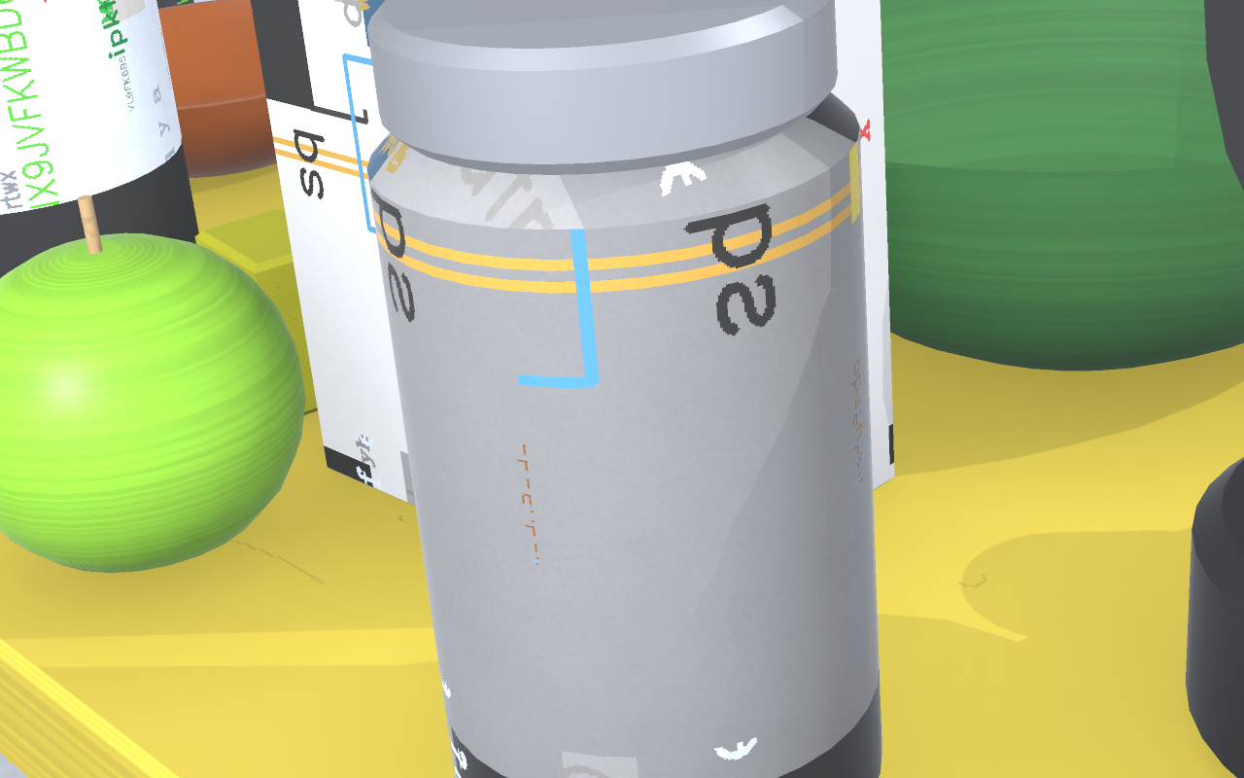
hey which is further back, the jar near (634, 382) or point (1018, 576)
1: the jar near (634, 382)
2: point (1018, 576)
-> 2
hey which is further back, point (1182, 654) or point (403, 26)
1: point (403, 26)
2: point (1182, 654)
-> 2
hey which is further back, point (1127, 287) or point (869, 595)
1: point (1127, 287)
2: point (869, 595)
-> 1
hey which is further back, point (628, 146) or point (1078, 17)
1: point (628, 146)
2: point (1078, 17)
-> 2
